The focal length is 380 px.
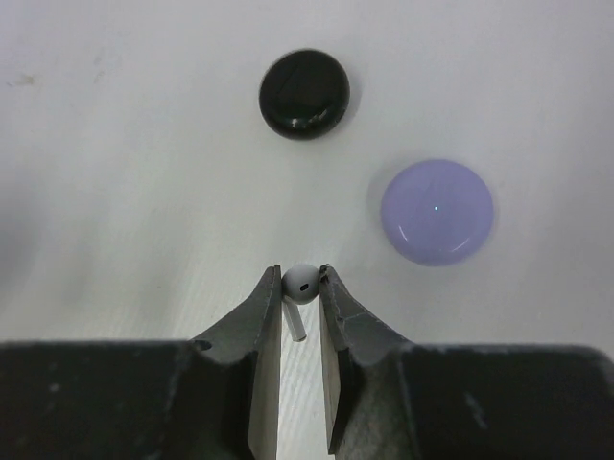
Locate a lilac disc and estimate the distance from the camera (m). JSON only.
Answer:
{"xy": [436, 212], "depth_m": 0.161}

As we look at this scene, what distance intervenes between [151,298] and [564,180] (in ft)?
0.724

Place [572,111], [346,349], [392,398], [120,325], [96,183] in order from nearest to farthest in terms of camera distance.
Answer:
[392,398] < [346,349] < [572,111] < [120,325] < [96,183]

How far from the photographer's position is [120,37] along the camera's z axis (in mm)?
255

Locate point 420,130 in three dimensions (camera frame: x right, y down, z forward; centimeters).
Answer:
(5.8, -5.1, 19.0)

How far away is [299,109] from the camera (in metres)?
0.192

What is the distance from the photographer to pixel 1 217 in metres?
0.256

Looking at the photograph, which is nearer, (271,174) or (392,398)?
(392,398)

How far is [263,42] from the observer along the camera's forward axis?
0.734 feet

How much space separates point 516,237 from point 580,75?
83 mm

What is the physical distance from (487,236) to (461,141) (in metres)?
0.052

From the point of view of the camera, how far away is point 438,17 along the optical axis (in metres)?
0.197

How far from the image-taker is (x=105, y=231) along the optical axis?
0.757ft

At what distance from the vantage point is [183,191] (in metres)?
0.221

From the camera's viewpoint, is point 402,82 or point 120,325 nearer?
point 402,82

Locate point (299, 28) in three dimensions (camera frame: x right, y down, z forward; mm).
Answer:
(-4, -119, 219)

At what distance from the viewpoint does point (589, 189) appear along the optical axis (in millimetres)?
165

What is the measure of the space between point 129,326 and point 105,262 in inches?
1.71

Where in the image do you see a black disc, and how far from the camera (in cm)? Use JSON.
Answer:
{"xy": [304, 93], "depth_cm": 19.3}

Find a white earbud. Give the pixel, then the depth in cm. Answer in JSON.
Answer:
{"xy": [299, 284], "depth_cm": 13.3}
